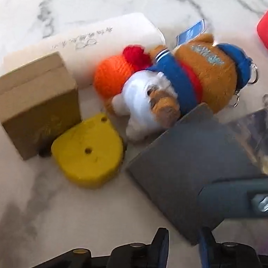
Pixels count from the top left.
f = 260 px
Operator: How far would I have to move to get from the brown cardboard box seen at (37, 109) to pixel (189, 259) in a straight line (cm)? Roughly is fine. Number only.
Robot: 16
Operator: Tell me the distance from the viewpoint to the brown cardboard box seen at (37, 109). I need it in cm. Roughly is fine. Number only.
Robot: 17
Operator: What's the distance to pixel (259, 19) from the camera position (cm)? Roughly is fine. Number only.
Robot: 36
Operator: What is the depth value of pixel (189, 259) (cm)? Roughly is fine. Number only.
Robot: 18
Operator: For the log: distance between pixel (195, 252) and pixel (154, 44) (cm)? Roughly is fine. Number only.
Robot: 20
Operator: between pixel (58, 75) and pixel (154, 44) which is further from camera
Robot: pixel (154, 44)
